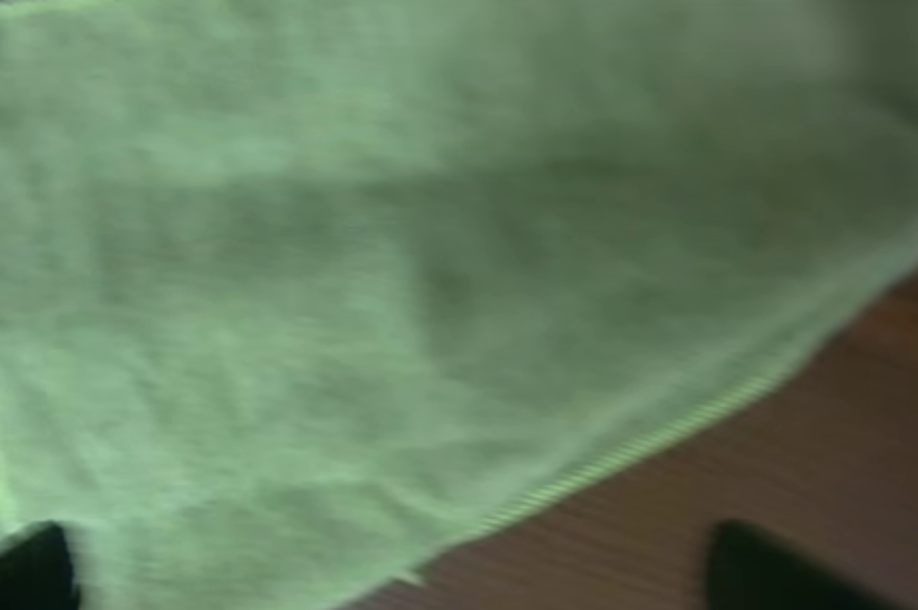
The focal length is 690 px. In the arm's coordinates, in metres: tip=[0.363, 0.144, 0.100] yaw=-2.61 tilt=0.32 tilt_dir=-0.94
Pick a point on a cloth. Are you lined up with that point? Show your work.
Cloth: pixel (408, 214)
Spot straight below the gripper: (392, 397)
Offset right in the picture ≈ 0.004 m
Offset up in the picture ≈ 0.054 m
Picture right, in the arm's axes = (cos(yaw), sin(yaw)) = (cos(-2.61), sin(-2.61)) = (-0.862, -0.507)
Picture up, in the arm's axes = (-sin(yaw), cos(yaw)) = (0.507, -0.862)
Move = offset right * picture right + offset up * picture up = 0.004 * (-0.862, -0.507) + 0.054 * (0.507, -0.862) = (0.024, -0.049) m
New position = tip + move = (0.363, 0.144) + (0.024, -0.049) = (0.387, 0.095) m
Length of the move = sqrt(0.024^2 + (-0.049)^2) = 0.055 m
Lined up (within 0.02 m)? 0.055 >= 0.02, so no
